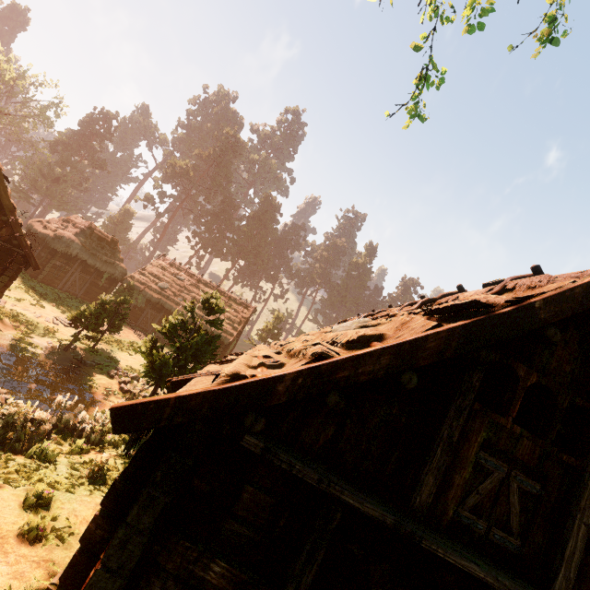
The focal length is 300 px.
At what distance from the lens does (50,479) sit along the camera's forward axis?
21.4ft

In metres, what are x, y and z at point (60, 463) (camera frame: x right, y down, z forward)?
(-5.96, 4.27, 7.49)

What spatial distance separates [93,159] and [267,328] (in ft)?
145

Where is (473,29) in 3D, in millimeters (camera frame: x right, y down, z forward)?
(3420, -5099, 5656)

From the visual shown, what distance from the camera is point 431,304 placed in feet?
23.4

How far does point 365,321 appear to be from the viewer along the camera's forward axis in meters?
5.93

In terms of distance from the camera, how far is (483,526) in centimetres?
379

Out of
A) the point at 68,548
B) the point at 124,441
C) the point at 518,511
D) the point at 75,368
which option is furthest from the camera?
the point at 75,368

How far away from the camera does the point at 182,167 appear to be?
168ft

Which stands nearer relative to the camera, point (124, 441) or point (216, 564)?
point (216, 564)

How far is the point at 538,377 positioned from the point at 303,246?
74559 mm

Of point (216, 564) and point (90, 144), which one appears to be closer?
point (216, 564)

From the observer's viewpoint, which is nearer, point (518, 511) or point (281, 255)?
point (518, 511)

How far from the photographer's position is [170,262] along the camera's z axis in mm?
33688

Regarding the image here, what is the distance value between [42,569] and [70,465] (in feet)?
11.1

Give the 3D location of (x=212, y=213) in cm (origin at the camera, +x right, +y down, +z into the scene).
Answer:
(-1601, -1583, 5725)

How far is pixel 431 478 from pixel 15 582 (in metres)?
6.04

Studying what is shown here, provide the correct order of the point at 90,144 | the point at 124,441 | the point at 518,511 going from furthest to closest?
the point at 90,144
the point at 124,441
the point at 518,511

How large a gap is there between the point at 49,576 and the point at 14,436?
4571 mm

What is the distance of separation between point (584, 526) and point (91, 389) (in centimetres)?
1741

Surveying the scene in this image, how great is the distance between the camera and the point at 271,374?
3.25m

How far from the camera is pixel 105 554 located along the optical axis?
8.96 ft

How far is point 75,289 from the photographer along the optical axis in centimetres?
2705
